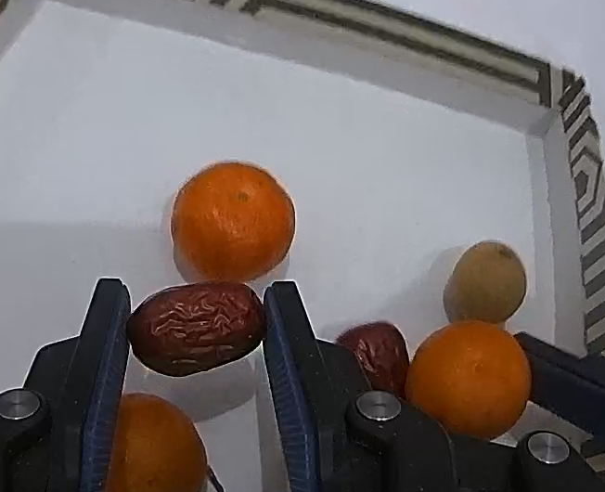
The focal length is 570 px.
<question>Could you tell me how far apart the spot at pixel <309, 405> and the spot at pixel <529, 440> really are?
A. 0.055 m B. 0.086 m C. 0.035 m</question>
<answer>C</answer>
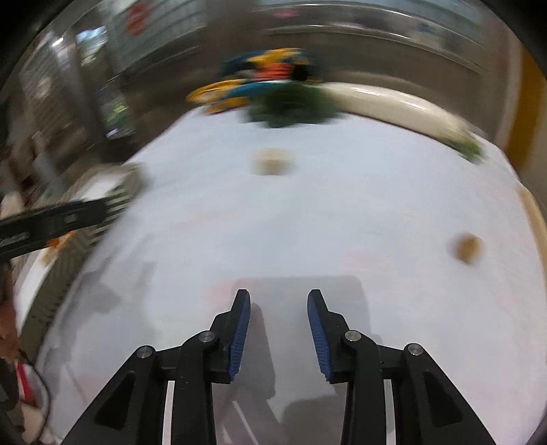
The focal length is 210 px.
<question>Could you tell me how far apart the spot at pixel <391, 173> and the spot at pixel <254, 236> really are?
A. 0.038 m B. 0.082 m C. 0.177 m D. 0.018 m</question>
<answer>C</answer>
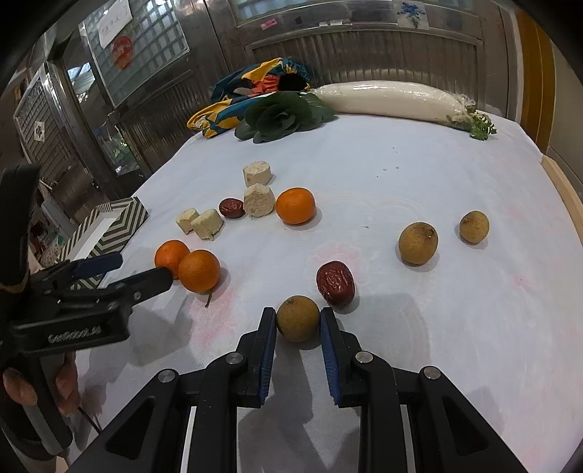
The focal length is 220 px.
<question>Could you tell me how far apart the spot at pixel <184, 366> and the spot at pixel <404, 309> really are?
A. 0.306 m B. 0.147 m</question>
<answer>B</answer>
